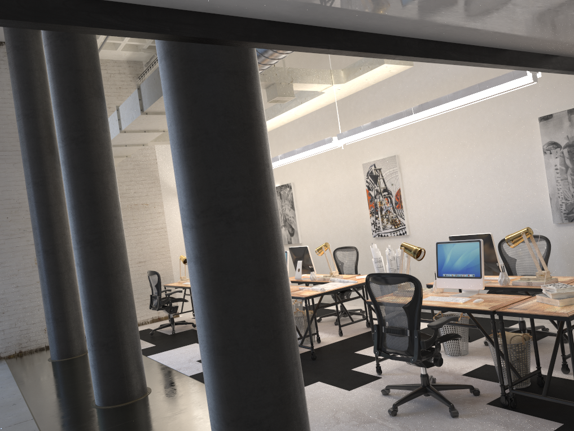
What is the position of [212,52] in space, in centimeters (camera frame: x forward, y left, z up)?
(248, 37, 80)

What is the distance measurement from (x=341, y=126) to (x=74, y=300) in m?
5.10

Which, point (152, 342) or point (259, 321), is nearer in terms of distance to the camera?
point (259, 321)

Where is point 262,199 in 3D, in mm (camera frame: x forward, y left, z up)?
(2541, 126, 80)

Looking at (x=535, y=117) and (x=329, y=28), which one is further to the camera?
(x=535, y=117)

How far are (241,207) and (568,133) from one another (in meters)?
4.33

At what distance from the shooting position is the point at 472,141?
20.7 feet

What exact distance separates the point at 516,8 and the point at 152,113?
14.3 feet

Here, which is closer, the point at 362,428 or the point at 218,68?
the point at 218,68

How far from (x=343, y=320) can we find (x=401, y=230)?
1.60 m

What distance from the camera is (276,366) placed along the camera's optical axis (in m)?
2.49

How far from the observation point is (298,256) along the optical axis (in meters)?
7.25

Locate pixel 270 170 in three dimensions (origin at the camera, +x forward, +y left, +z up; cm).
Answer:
(264, 9, 24)

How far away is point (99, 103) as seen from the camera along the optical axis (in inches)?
205

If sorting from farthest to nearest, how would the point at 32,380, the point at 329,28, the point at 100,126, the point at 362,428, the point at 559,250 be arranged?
the point at 32,380, the point at 559,250, the point at 100,126, the point at 362,428, the point at 329,28

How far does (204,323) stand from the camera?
2.53m

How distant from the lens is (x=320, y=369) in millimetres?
5237

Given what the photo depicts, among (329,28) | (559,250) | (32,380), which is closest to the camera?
(329,28)

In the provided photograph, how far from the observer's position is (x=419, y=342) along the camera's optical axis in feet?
12.1

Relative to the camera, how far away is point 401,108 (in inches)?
284

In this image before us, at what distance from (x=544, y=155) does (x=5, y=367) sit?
802cm

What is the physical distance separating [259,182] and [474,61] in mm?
1183

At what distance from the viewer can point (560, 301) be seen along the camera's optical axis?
348cm
